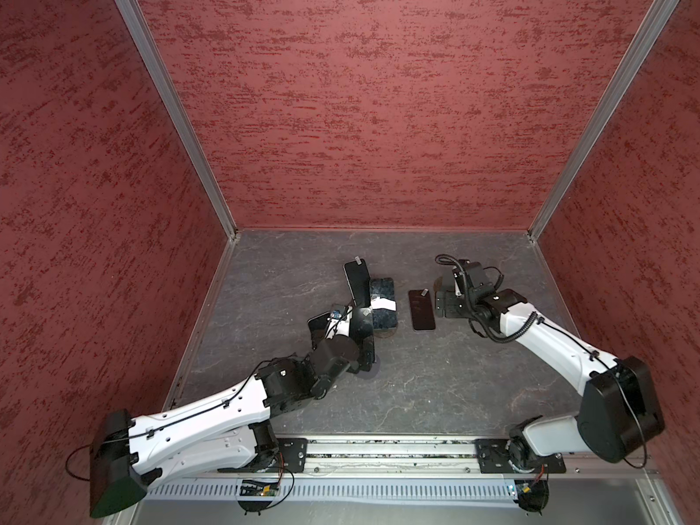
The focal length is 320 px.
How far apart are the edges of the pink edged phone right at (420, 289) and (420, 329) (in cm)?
13.6
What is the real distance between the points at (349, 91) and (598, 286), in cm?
90.8
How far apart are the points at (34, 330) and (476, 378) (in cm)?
95.2
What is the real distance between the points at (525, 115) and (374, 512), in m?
1.086
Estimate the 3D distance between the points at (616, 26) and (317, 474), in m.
1.268
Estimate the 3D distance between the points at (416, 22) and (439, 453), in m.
1.021
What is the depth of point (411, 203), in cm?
116.5
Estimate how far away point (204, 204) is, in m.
1.081
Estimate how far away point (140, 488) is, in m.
0.430
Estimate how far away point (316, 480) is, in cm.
73.1
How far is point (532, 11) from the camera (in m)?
0.723
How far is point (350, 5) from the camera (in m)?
0.711
